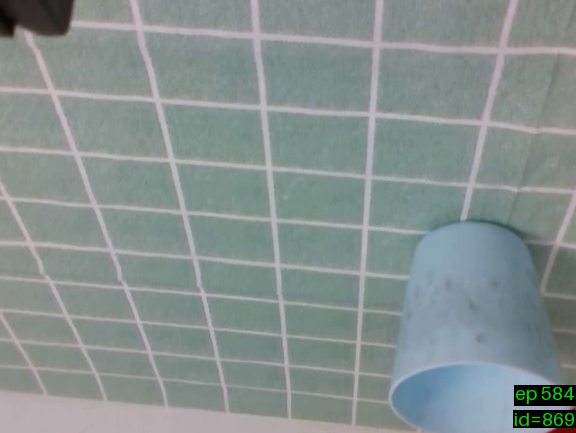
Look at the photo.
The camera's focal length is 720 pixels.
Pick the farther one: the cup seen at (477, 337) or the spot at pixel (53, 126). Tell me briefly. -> It's the spot at pixel (53, 126).
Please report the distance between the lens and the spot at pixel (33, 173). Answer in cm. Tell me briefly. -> Looks like 40.0 cm.
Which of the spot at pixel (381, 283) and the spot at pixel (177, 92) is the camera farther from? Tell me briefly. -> Probably the spot at pixel (381, 283).
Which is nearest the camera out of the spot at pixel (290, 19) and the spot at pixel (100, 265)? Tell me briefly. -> I'd say the spot at pixel (290, 19).
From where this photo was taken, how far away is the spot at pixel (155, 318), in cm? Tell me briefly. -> Roughly 50.7 cm from the viewpoint.
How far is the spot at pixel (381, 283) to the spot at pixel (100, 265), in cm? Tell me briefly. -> Approximately 17.6 cm.
